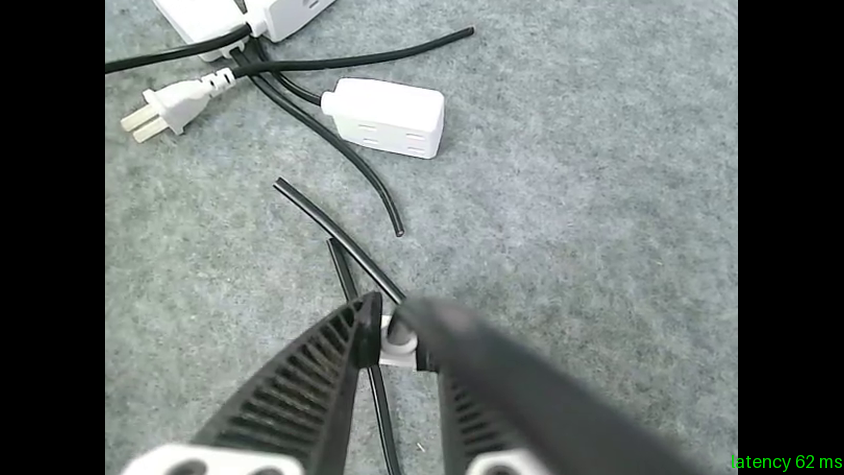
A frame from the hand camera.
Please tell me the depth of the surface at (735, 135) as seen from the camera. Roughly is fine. 25 centimeters
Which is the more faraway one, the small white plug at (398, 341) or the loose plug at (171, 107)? the loose plug
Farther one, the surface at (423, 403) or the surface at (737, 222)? the surface at (737, 222)
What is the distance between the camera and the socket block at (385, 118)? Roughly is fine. 21 centimeters
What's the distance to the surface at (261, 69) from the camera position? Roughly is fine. 24 centimeters
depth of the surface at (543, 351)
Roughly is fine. 21 centimeters
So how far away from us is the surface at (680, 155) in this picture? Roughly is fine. 24 centimeters
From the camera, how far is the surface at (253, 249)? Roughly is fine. 22 centimeters
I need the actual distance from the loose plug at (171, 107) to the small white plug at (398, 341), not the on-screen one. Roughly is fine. 17 centimeters
